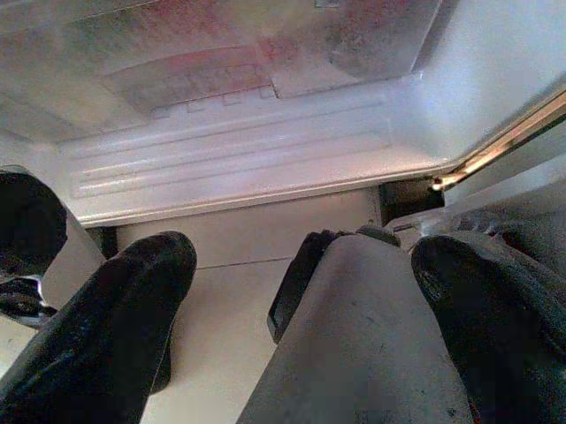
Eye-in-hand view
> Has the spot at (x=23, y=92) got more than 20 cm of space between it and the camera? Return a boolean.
True
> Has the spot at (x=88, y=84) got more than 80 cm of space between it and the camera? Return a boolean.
False
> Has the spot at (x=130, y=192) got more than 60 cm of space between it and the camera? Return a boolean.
False
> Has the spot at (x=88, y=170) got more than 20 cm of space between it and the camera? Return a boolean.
True
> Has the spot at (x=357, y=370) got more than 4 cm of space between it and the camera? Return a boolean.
True
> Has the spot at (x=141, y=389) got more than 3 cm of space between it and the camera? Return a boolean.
True
